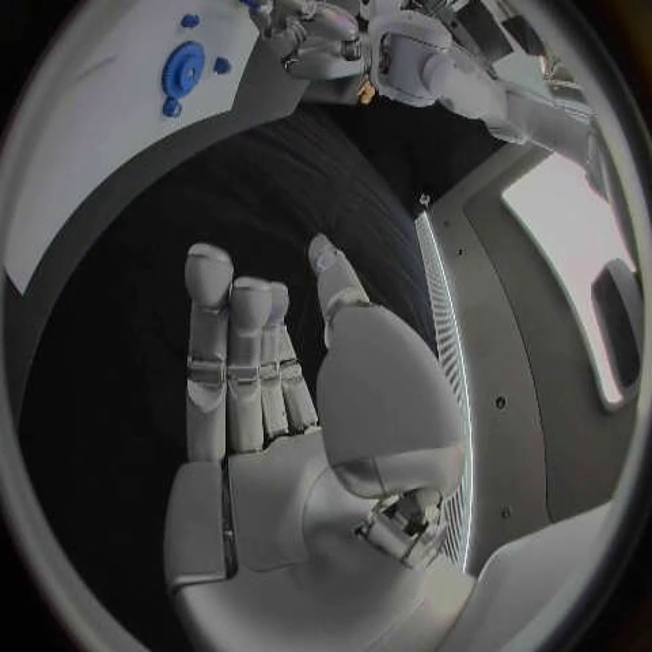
- Verify: point (x=391, y=156) has smaller depth from the camera than point (x=465, y=330). Reply YES or NO.
- NO
- What is the distance between the camera and point (x=457, y=367) (meters)? Reply in plain English.
- 1.35 metres or so.
- 0.8 metres — is point (x=342, y=162) closer than that to the camera? Reply YES or NO.
- NO
- Determine whether point (x=425, y=296) or point (x=473, y=313) is closer to the camera. Reply in plain English.
- Point (x=473, y=313) is closer to the camera.
